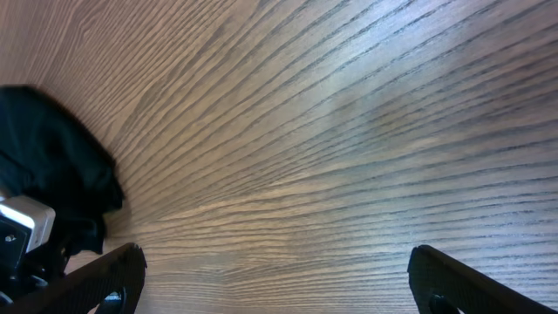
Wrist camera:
fingertip plane to the black fabric garment seen at <57, 165> ... 0.225 m
sideways offset of the black fabric garment seen at <57, 165> from fingertips ... 0.263 m left
